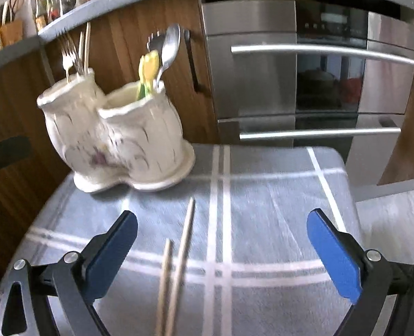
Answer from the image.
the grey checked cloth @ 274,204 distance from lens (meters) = 0.221
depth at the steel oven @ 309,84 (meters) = 0.440
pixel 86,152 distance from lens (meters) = 0.217
